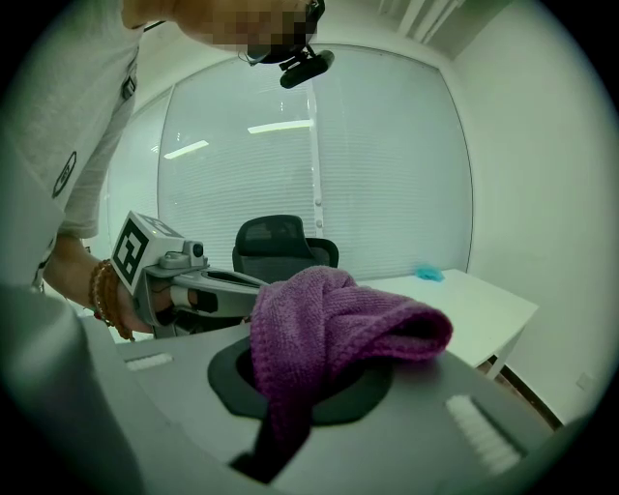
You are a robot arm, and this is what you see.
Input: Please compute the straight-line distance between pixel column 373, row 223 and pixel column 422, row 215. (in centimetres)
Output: around 33.7 cm
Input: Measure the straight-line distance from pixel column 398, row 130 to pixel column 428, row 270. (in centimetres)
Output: around 86.0 cm
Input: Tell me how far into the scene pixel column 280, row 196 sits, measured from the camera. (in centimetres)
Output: around 75.4 cm
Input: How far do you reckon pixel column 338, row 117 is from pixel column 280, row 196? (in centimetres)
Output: around 57.6 cm
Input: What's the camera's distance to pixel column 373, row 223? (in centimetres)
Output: around 77.2 cm
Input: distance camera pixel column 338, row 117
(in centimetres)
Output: around 67.5 cm
